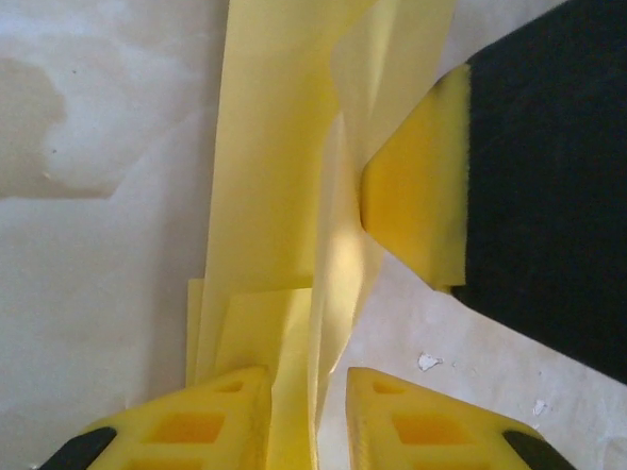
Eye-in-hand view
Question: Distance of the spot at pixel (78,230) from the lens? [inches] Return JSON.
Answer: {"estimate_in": 2.9}

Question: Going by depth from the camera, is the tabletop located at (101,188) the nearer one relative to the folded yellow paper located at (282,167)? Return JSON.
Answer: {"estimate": true}

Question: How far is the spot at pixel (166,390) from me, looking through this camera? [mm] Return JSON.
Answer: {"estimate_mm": 84}

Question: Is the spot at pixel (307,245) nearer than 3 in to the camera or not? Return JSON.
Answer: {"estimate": false}

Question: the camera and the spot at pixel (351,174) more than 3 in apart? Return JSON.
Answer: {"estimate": true}

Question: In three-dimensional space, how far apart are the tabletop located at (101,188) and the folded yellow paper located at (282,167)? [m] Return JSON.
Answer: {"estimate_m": 0.040}

